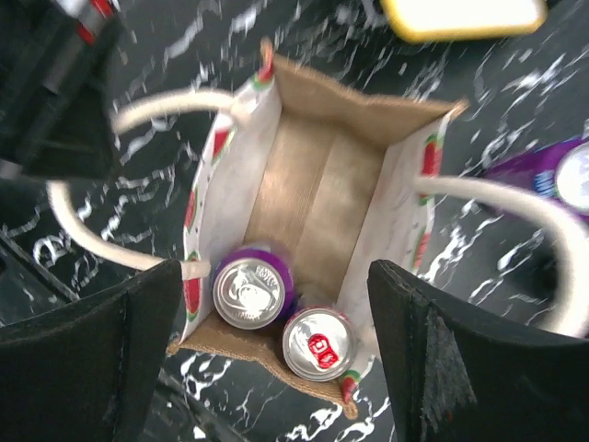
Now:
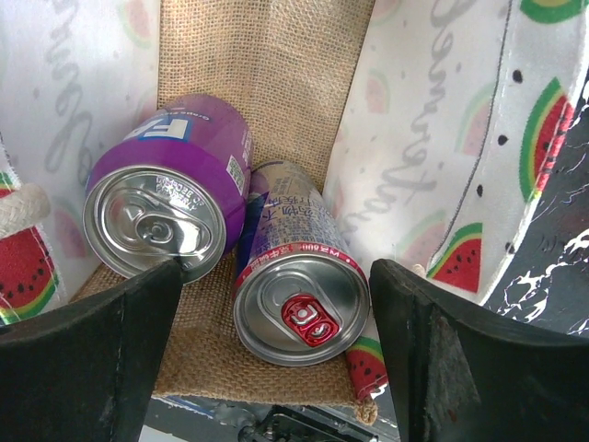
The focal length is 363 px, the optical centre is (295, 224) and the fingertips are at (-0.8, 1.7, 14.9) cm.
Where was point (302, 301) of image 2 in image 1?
[320, 337]
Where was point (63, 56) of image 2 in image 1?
[220, 210]
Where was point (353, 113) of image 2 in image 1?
[355, 257]
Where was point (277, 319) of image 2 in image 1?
[305, 347]
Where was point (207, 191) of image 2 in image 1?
[279, 276]
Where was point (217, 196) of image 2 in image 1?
[283, 280]
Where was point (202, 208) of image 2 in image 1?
[274, 286]
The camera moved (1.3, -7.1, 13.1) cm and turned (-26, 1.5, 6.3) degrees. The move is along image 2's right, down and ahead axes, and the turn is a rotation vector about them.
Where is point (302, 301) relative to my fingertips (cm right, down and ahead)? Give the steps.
In image 1: (320, 337)
Lens distortion: small
With the camera's turn undone = (320, 337) rotated by (26, -1.5, -6.3) degrees = (312, 166)
Shift in y = 166 − 301 = -135 px
Pixels from centre = 166 − 224 = -58 px
Depth = (focal length × move down − pixels from centre × move ahead) ÷ shift = (363 × (-7.1) − (-58) × 13.1) ÷ (-135) = (-2577.3 − (-759.8)) ÷ (-135) = -1817.5 ÷ (-135) = 13.5 cm
Right of the camera = (x − centre x) × depth ÷ focal length = (302 − 295) × 13.5 ÷ 363 = 0.3 cm
Down from the camera = (y − centre y) × depth ÷ focal length = (301 − 224) × 13.5 ÷ 363 = 2.9 cm
From the fingertips = (right, down, depth) − fingertips = (0.3, 2.9, 13.5) − (-0.8, 1.7, 14.9) = (1.1, 1.2, -1.4) cm
Between the fingers? yes
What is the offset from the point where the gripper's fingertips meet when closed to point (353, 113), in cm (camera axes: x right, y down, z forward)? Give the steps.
In image 1: (355, 257)
Lens distortion: small
With the camera's turn undone = (355, 257) rotated by (26, -1.5, -6.3) degrees = (343, 80)
Shift in y = 80 − 113 = -33 px
Pixels from centre = 80 − 224 = -144 px
Depth = (focal length × move down − pixels from centre × move ahead) ÷ shift = (363 × (-7.1) − (-144) × 13.1) ÷ (-33) = (-2577.3 − (-1886.4)) ÷ (-33) = -690.9 ÷ (-33) = 20.9 cm
Right of the camera = (x − centre x) × depth ÷ focal length = (353 − 295) × 20.9 ÷ 363 = 3.3 cm
Down from the camera = (y − centre y) × depth ÷ focal length = (113 − 224) × 20.9 ÷ 363 = -6.4 cm
From the fingertips = (right, down, depth) − fingertips = (3.3, -6.4, 20.9) − (-0.8, 1.7, 14.9) = (4.1, -8.1, 6.0) cm
Between the fingers? no
